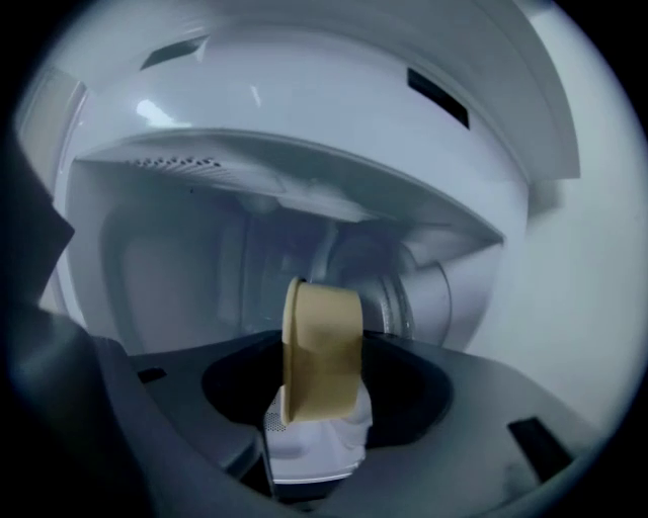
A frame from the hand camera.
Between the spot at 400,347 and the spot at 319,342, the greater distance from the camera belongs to the spot at 319,342.
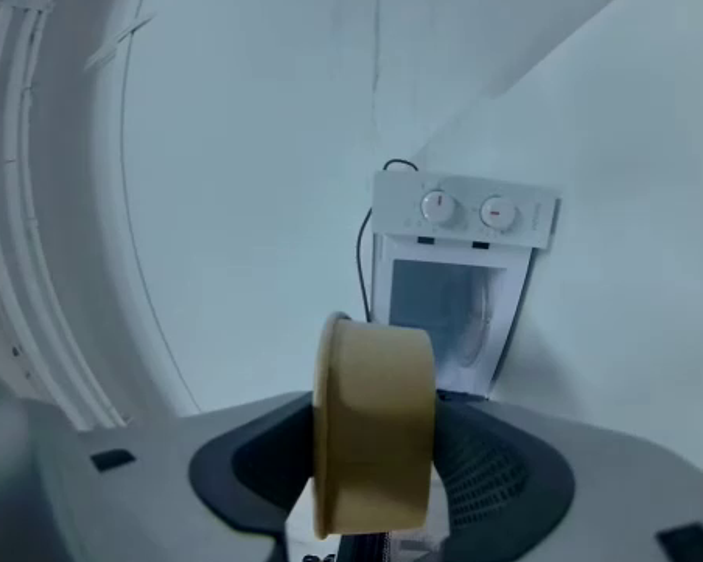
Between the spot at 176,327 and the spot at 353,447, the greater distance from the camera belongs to the spot at 176,327.
